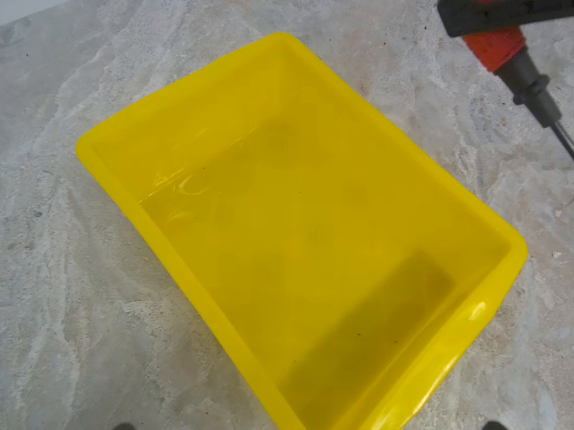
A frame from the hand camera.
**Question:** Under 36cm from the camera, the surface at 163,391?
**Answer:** yes

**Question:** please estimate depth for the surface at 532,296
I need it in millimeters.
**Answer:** 268mm

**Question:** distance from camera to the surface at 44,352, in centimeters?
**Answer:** 24.5cm

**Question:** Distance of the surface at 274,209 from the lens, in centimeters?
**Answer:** 29.6cm

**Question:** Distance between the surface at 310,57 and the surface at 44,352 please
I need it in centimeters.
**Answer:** 27.3cm

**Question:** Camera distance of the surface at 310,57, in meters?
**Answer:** 0.277m

